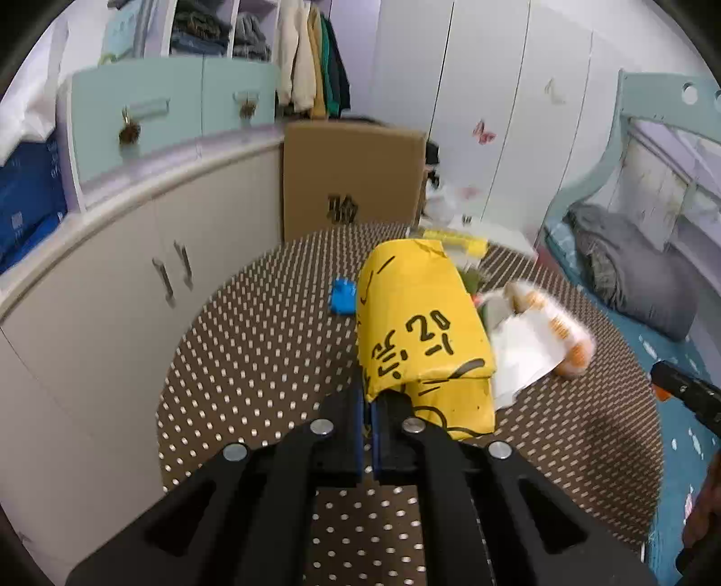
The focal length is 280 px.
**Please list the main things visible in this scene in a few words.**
Gripper, yellow item, cardboard box, cabinets, hanging clothes, grey pillow, spotted surface

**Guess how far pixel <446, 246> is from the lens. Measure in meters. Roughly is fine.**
The camera is 0.29 m from pixel <446, 246>.

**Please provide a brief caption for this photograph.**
Robotic gripper at work in a bedroom

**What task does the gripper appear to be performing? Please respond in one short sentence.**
The gripper appears to be picking up or moving a yellow item with black markings above a polka-dot surface.

